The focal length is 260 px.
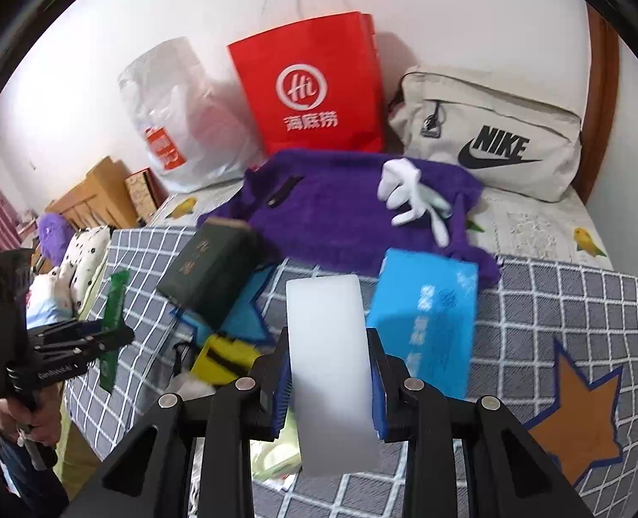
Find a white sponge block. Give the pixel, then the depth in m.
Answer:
(330, 361), 0.087 m

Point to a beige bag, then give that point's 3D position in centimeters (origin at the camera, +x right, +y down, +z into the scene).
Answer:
(491, 135), at (25.1, -18.7, 28.8)

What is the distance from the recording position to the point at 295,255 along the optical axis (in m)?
0.310

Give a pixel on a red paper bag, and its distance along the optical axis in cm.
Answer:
(311,85), 34.8 cm

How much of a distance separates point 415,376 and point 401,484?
0.104m

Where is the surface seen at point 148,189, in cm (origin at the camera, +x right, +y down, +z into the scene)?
(-61.1, -25.6, 75.5)

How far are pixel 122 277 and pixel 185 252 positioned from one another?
0.316 feet

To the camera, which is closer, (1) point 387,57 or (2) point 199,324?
(2) point 199,324

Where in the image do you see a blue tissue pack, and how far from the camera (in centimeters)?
(424, 319), 17.7 centimeters

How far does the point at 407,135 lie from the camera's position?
389 millimetres

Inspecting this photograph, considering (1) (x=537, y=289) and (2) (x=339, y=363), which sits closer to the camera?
(2) (x=339, y=363)

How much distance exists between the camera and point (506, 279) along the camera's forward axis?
0.232 metres

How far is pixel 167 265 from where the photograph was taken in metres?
0.371

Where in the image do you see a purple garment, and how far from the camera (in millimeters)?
[332, 202], 377 millimeters

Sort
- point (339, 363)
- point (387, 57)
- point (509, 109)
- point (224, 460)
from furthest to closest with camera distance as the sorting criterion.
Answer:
point (387, 57), point (509, 109), point (339, 363), point (224, 460)

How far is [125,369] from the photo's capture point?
0.259 m

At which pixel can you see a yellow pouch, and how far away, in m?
[223,356], 0.233 m

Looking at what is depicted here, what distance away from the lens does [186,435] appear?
60mm

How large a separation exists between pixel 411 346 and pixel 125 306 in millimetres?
433

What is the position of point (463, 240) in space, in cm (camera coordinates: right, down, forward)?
(15.8, -2.1, 25.1)

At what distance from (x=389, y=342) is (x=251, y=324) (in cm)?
16.2

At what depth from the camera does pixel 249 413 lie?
69 millimetres

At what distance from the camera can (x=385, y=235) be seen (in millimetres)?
310
